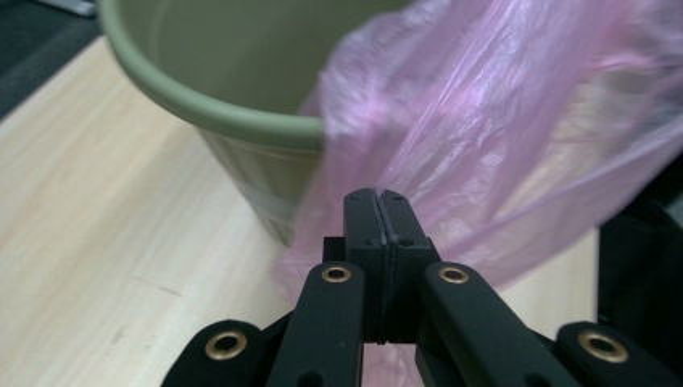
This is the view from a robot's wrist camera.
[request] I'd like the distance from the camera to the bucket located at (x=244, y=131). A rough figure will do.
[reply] Depth: 12 cm.
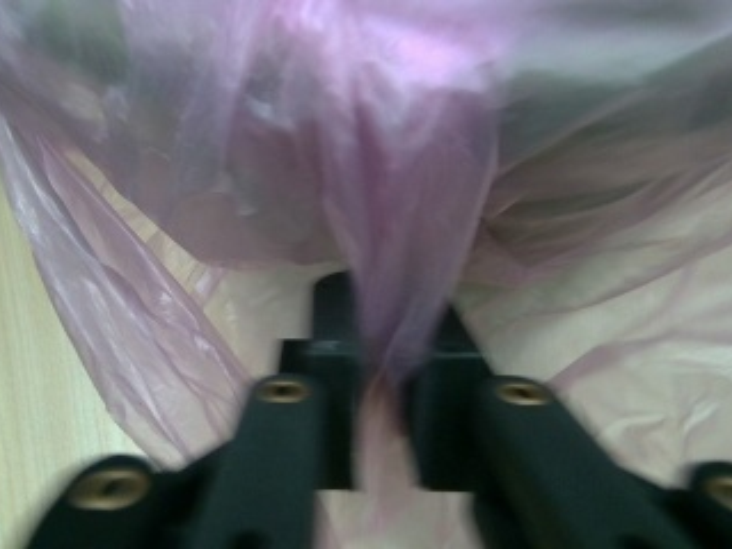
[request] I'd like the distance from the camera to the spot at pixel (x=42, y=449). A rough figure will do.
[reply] Depth: 22 cm.
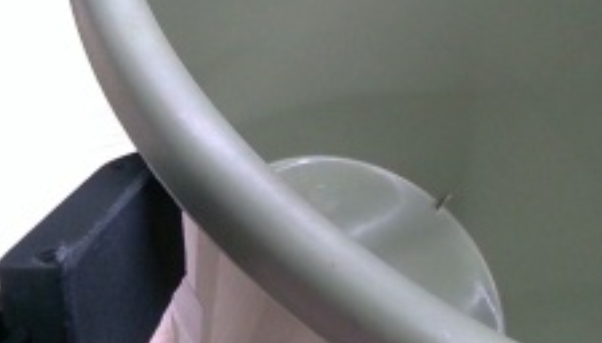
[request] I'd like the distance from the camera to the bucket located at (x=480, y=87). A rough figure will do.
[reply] Depth: 23 cm.
